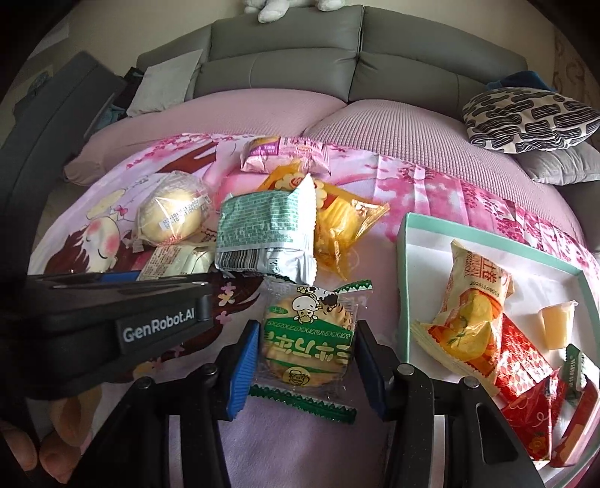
1. I want to know how far the spot at pixel (208, 302) is from the spot at pixel (172, 212). (Unit: inches) Round it.
4 inches
2. Is it the spot at pixel (411, 386) or the spot at pixel (175, 246) that's closer to the camera?
A. the spot at pixel (175, 246)
B. the spot at pixel (411, 386)
B.
3. Can you tell how far the spot at pixel (140, 152) is from the camera?
A. 70 inches
B. 23 inches
C. 40 inches
D. 13 inches
D.
4. For this image, determine the depth of the spot at pixel (262, 292).
A. 10 inches
B. 23 inches
C. 6 inches
D. 15 inches
C.
5. what is distance of the spot at pixel (268, 419) to the camera
(Unit: inches) Round it.
4 inches
6. How far is the spot at pixel (208, 302) from me, looking through this camera?
A. 3 inches
B. 2 inches
A.
